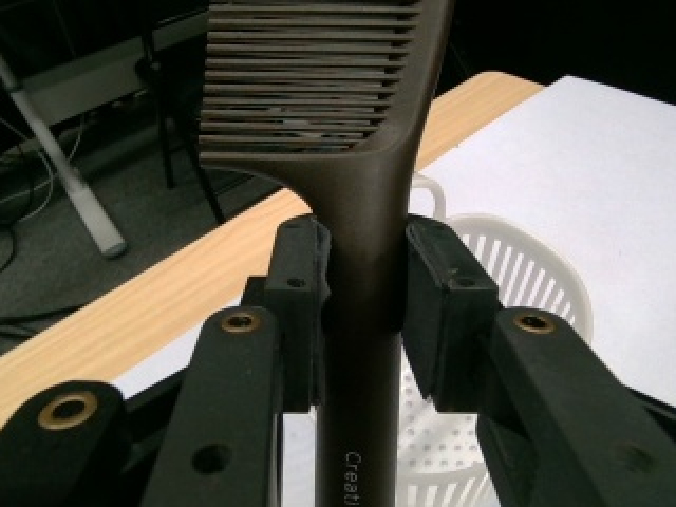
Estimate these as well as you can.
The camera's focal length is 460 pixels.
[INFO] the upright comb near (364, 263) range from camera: 9.8 cm.
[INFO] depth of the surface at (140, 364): 30.6 cm.
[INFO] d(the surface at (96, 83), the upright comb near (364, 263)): 157.7 cm.
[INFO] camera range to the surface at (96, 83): 138.5 cm.
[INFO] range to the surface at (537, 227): 36.2 cm.
